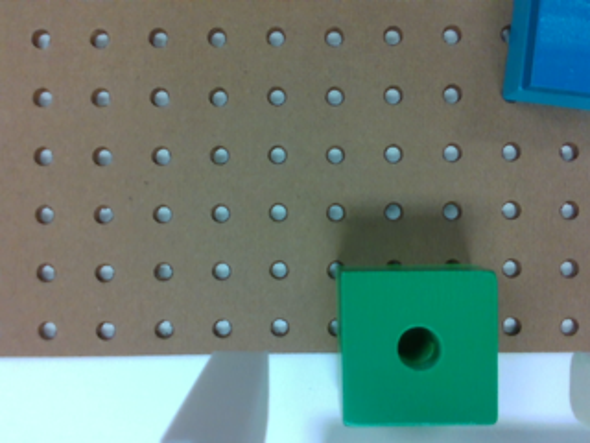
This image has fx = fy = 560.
(1) Would you mind estimating how wide the green block at (419, 331) is, in cm?
Solution: 6 cm.
(2) So how far away from us is the blue block at (548, 67) in this picture, in cm?
Solution: 21 cm.
(3) The brown pegboard at (423, 63) and the blue block at (548, 67): distance, in cm?
Solution: 5 cm.
